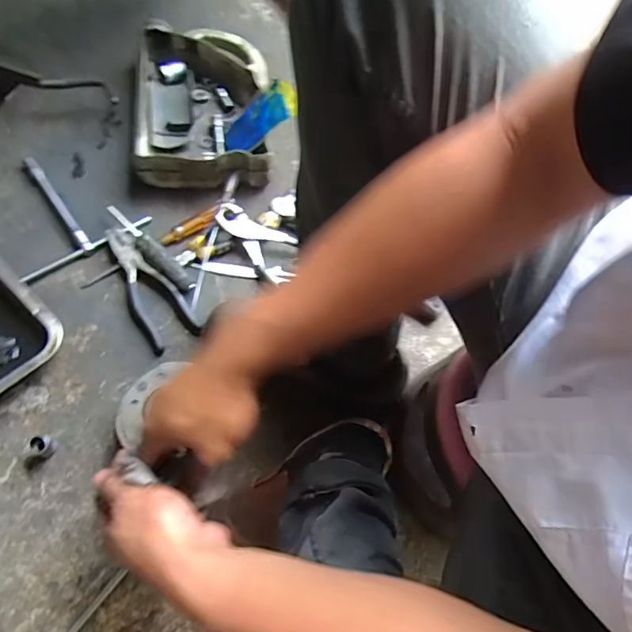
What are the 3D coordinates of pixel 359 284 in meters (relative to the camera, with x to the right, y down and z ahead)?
(0.028, -0.020, 0.303)

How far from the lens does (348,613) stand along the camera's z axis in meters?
0.27

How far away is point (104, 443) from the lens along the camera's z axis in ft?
2.01

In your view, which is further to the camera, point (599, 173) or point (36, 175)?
point (36, 175)

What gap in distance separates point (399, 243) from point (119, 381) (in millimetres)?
485

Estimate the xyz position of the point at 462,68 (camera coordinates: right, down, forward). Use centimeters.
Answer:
(9.7, -16.4, 31.6)

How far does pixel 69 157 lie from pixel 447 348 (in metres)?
0.68

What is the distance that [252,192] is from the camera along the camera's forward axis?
797 millimetres

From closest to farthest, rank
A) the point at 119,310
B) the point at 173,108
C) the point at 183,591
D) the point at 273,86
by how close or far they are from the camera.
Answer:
the point at 183,591, the point at 119,310, the point at 273,86, the point at 173,108

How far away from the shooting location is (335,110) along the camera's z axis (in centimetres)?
38.2

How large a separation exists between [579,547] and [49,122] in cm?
92.5

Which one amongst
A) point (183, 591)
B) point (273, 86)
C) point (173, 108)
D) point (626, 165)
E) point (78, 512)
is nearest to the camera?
point (626, 165)

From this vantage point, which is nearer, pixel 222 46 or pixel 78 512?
pixel 78 512

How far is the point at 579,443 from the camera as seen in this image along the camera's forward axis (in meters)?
0.25

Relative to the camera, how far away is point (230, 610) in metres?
0.30

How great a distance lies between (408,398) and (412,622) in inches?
14.24

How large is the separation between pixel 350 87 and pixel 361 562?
0.38 meters

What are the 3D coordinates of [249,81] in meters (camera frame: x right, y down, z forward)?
(-0.115, -0.405, 0.826)

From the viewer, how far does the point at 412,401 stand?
609 millimetres

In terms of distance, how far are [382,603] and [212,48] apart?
0.88 m

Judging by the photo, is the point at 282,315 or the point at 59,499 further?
the point at 59,499

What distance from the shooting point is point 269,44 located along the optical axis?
99.3 cm

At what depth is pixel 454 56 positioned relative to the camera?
0.31 meters
